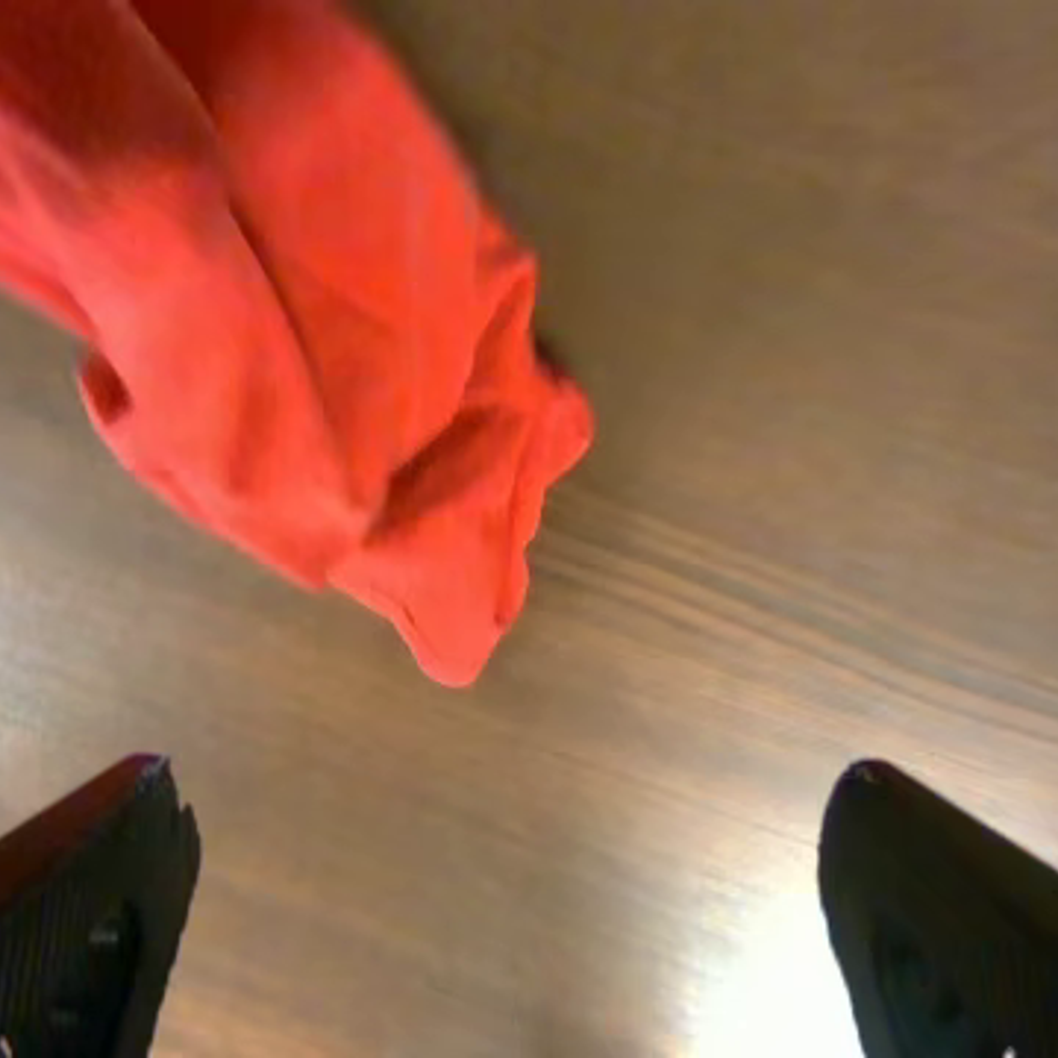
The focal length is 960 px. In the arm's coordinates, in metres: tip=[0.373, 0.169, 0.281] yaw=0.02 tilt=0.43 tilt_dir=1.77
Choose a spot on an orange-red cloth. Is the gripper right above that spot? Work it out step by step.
Orange-red cloth: pixel (365, 439)
Where the gripper would land: (566, 606)
Offset right in the image ~ -0.070 m
Offset up in the image ~ 0.062 m
Image right, in the arm's axes = (cos(yaw), sin(yaw)) = (cos(0.02), sin(0.02)) = (1.000, 0.020)
Image up, in the arm's axes = (-sin(yaw), cos(yaw)) = (-0.020, 1.000)
Move = offset right * image right + offset up * image up = -0.070 * (1.000, 0.020) + 0.062 * (-0.020, 1.000) = (-0.071, 0.061) m
Target = tip + move = (0.373, 0.169) + (-0.071, 0.061) = (0.302, 0.230) m
Distance to move = sqrt((-0.071)**2 + 0.061**2) = 0.094 m
Lined up (within 0.02 m)? 0.094 >= 0.02, so no
